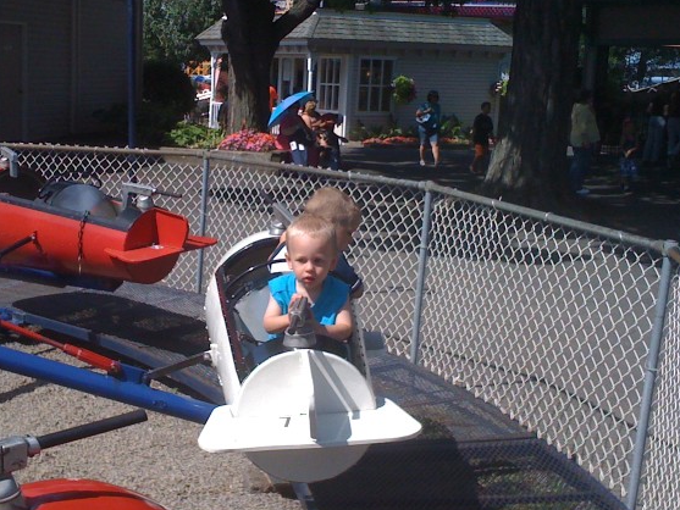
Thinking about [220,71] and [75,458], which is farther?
[220,71]

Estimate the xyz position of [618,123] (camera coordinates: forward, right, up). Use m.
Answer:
(25.94, 6.74, 3.18)

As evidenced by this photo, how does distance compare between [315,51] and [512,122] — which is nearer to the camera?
[512,122]

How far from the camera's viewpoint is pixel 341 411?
3.73 meters

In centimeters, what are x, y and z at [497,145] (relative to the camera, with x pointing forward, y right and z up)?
(1489, 220, 153)

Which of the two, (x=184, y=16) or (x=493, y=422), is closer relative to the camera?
(x=493, y=422)

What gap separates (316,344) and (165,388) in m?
2.69

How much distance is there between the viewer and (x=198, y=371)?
6.22 m

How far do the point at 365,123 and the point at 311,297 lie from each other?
89.8 feet

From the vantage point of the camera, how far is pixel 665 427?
4576 millimetres

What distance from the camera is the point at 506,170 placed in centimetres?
1457

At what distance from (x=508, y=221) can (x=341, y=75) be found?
64.3 feet

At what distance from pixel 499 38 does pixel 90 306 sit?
1093 inches

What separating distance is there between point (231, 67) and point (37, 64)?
13.0 feet

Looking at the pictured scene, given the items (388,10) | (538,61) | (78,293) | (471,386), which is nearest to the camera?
(471,386)

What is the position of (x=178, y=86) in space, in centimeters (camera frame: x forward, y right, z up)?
(2684, -413, 433)

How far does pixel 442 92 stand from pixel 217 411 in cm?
3040

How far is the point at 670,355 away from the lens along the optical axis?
4570 millimetres

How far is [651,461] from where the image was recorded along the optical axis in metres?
4.82

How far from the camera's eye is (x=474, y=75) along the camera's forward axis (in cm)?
3401

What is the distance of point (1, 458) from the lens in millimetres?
2434

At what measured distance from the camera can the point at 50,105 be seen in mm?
21168

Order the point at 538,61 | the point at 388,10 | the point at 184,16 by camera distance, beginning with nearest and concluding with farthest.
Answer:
the point at 538,61 < the point at 388,10 < the point at 184,16
